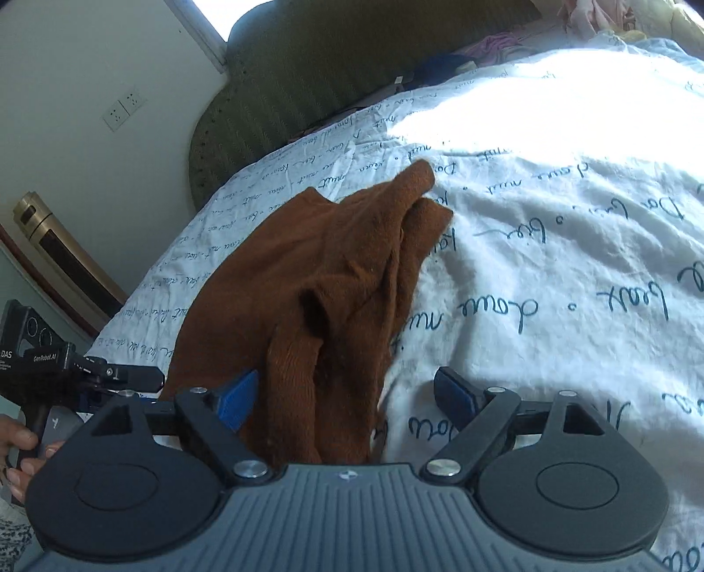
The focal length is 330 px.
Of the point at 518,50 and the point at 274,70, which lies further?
the point at 274,70

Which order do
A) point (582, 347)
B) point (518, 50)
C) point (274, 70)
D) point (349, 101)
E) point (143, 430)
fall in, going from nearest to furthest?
point (143, 430) → point (582, 347) → point (518, 50) → point (274, 70) → point (349, 101)

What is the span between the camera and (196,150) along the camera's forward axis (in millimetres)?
1020

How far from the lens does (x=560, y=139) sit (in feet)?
0.746

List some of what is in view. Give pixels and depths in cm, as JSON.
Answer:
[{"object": "green padded headboard", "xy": [335, 71], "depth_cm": 105.3}]

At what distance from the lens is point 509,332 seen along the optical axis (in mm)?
147

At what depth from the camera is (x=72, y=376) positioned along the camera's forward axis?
184mm

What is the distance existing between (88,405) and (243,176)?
0.647 meters

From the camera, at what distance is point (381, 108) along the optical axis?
1.668 ft

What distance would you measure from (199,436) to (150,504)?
2.6cm

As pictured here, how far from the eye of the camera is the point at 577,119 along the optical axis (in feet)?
0.750

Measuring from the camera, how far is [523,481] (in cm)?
4.9

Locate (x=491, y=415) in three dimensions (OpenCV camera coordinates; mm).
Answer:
(39, 32, 78)

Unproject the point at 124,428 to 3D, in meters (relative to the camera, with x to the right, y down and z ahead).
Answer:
(-0.062, 0.037, 0.071)

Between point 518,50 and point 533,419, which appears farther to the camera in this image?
point 518,50

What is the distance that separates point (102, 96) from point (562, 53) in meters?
1.388

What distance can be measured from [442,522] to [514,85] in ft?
1.651

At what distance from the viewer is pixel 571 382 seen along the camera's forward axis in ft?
0.366
